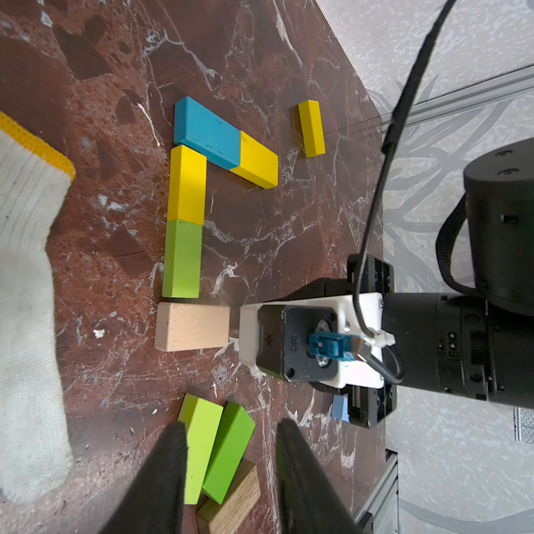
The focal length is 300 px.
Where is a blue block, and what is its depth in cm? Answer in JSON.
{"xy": [202, 130], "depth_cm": 22.2}
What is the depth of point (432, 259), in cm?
67.2
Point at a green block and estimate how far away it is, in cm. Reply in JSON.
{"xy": [235, 432], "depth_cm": 23.7}
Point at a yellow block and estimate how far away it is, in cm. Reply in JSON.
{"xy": [258, 160], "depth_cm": 27.6}
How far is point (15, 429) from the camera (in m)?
0.136
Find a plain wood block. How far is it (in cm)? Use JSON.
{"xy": [190, 325], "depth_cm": 20.6}
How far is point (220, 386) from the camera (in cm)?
24.9
